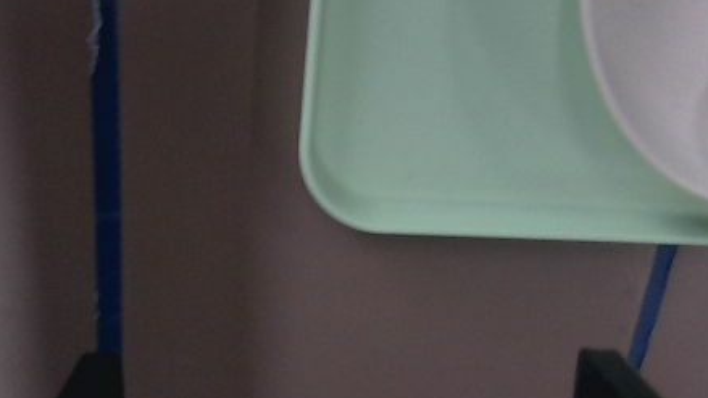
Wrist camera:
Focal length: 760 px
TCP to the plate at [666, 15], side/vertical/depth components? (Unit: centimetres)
12.9 cm to the right / 7.6 cm up / 15.3 cm forward
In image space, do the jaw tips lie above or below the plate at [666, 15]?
below
